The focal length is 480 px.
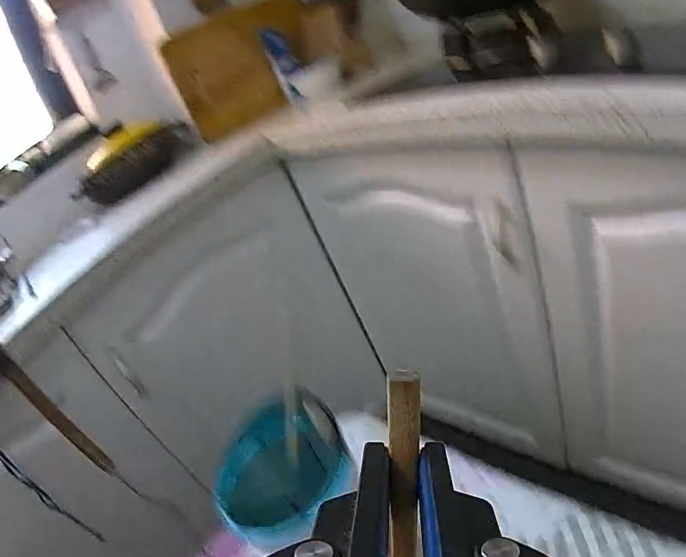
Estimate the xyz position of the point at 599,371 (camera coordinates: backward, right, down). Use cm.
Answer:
(-61.4, 37.0, 12.9)

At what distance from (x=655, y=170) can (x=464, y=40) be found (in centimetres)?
41.1

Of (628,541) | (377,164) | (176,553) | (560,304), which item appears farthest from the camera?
(176,553)

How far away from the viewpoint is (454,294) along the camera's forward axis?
75.0 cm

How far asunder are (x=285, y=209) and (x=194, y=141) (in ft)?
1.359

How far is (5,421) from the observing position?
0.569 m

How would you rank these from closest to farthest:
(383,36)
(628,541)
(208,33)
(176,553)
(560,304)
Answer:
(628,541)
(560,304)
(176,553)
(208,33)
(383,36)

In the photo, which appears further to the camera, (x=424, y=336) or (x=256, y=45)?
(x=256, y=45)

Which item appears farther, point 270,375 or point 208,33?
point 208,33

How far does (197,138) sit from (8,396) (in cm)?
74.9

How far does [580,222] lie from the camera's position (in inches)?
19.71

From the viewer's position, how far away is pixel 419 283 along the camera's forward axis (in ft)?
2.620

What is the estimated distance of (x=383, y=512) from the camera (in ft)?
0.286

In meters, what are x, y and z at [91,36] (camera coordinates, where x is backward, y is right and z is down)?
(-1.025, -0.669, -0.651)

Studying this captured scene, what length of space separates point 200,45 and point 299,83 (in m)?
0.252

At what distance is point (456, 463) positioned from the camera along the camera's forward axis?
1.404 ft

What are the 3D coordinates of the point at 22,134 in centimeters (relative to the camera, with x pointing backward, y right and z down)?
(-105.8, -87.5, -41.6)

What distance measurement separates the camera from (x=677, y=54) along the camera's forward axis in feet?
1.448

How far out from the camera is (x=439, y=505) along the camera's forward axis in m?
0.087

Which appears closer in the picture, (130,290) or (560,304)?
(560,304)

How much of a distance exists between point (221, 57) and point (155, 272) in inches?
22.64

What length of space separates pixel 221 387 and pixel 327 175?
415 mm

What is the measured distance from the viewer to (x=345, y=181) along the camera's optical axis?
766 millimetres
